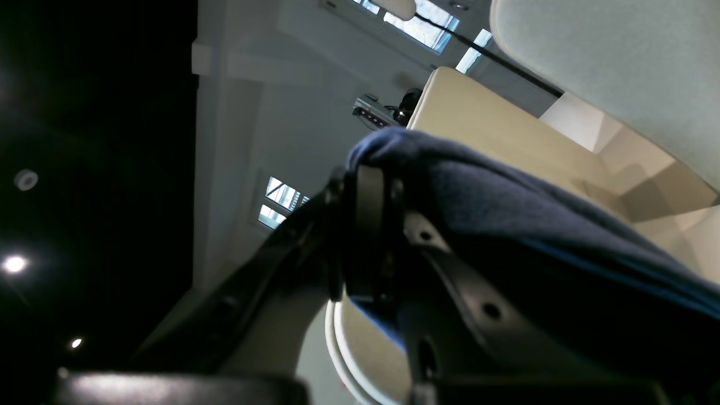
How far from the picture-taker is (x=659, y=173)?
558 millimetres

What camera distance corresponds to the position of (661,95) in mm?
370

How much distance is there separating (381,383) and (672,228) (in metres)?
0.582

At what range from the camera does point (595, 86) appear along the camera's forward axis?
1.239ft

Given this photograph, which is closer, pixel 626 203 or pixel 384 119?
pixel 626 203

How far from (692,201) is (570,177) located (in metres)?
0.181

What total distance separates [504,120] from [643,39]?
0.836 feet

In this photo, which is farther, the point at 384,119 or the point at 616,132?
the point at 384,119

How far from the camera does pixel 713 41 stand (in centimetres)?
33.0

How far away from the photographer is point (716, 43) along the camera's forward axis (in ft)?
1.081

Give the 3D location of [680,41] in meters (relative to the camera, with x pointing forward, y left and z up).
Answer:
(0.338, -0.358, 0.181)

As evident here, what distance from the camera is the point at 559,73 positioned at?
37.4 cm

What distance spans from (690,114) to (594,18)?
0.584ft

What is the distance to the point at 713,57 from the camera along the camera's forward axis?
33.7 cm

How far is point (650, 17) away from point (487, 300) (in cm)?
45.6

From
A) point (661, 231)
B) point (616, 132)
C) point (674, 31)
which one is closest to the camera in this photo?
point (674, 31)

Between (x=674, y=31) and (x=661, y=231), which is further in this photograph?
(x=661, y=231)

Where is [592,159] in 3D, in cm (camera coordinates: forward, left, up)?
(65.7, -49.6, 9.2)

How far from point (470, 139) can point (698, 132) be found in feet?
0.901

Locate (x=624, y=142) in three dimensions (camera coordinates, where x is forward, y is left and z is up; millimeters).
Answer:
(657, -567, 128)

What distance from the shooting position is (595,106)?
394mm

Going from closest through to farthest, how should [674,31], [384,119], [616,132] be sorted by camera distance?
1. [674,31]
2. [616,132]
3. [384,119]

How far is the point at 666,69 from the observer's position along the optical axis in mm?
356
